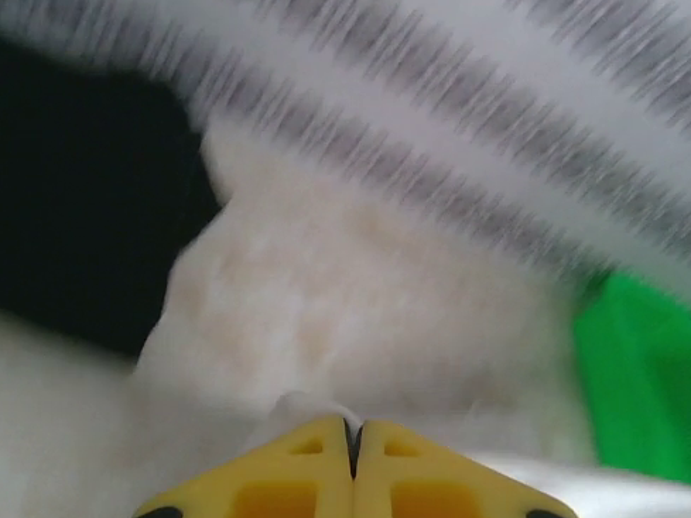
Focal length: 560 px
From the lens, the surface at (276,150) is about 25.0 inches away.
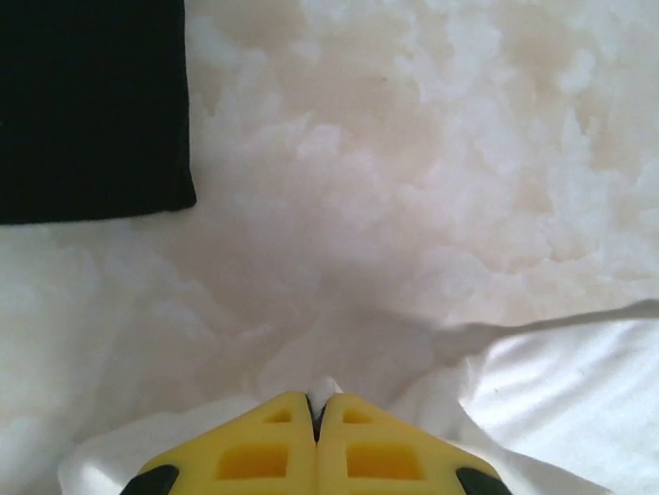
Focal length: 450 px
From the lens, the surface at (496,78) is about 8.3 inches away.
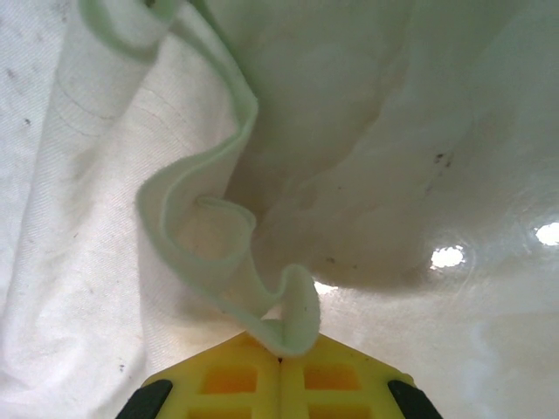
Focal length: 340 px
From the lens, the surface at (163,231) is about 3.3 inches away.
